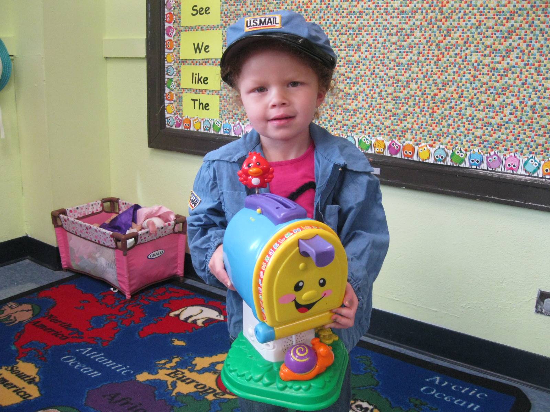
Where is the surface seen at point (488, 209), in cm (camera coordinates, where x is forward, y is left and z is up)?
(153, -64, -1)

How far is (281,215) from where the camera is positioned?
2.33 ft

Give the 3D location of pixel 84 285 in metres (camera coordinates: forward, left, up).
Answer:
(2.12, 0.80, -0.34)

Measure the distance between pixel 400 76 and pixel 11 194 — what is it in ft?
5.84

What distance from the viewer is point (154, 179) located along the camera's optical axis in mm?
2279

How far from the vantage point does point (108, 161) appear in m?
2.41

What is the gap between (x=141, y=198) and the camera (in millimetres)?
2355

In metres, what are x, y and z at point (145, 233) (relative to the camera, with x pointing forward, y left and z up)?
(2.00, 0.51, -0.11)

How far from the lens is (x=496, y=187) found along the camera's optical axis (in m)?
1.49

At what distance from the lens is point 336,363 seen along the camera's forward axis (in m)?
0.79

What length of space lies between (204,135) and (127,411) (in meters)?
1.08

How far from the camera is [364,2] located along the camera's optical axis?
1.58m

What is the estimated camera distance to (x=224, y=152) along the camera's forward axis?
0.96 meters

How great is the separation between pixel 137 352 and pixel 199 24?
123 cm

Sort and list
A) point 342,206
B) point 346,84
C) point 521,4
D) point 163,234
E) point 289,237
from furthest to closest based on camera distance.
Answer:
point 163,234 > point 346,84 > point 521,4 > point 342,206 > point 289,237

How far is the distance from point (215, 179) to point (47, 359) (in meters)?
1.03

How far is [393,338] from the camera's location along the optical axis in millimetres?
1772

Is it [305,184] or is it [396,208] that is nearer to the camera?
[305,184]

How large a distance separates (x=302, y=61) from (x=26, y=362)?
52.1 inches

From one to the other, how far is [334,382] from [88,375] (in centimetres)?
104

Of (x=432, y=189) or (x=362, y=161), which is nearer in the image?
(x=362, y=161)

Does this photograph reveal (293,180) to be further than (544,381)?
No

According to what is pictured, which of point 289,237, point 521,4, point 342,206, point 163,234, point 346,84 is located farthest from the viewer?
point 163,234
